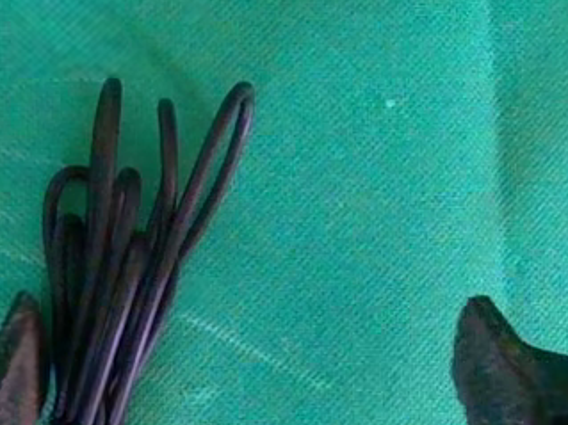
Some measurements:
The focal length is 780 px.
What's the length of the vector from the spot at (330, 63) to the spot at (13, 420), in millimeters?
Close to 104 mm.
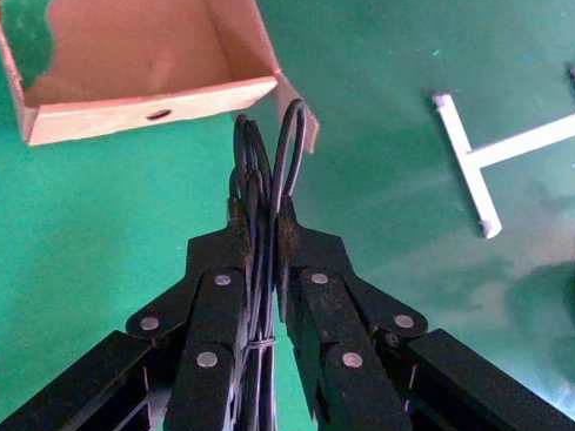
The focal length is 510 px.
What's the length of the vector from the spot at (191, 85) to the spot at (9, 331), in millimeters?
Close to 215 mm.
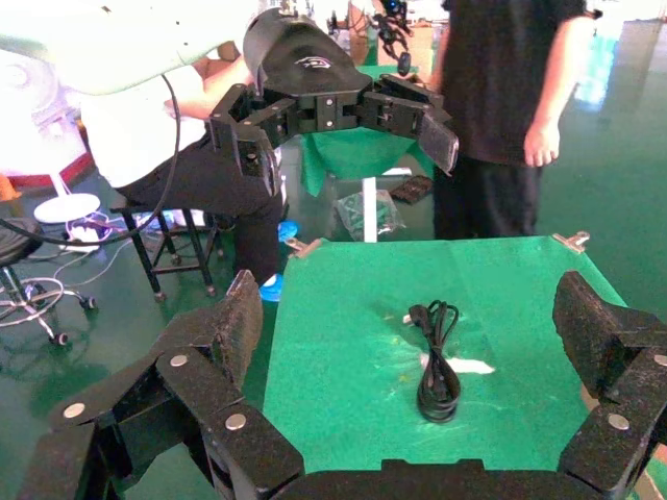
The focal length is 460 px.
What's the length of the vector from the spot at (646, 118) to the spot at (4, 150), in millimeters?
Close to 4358 mm.
